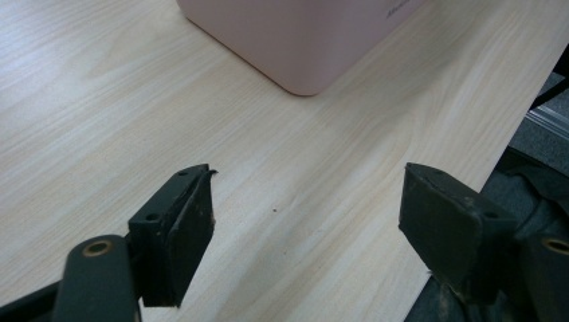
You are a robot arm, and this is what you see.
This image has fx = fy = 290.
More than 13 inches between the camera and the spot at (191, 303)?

No

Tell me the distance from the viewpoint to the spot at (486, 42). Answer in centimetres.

24.7 centimetres

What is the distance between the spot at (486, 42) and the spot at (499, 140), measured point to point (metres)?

0.103 metres

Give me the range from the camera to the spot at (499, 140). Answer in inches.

7.8 inches

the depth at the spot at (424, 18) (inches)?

10.1 inches

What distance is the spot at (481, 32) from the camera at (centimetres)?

25.2 centimetres

